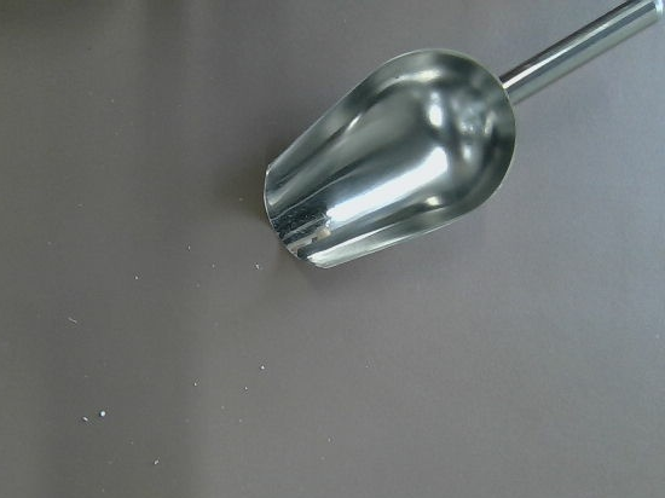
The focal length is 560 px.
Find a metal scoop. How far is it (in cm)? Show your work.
Position in the image: (414, 148)
Opposite edges: (413, 52), (509, 165)
Apparent size = √((509 - 413)² + (165 - 52)²) = 148 px
Actual size ≈ 8.2 cm
Distance = focal length · actual size / apparent size = 560 · 8.2 / 148 = 31.0 cm
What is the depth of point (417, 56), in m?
0.31
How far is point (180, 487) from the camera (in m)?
0.35
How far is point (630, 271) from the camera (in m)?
0.35
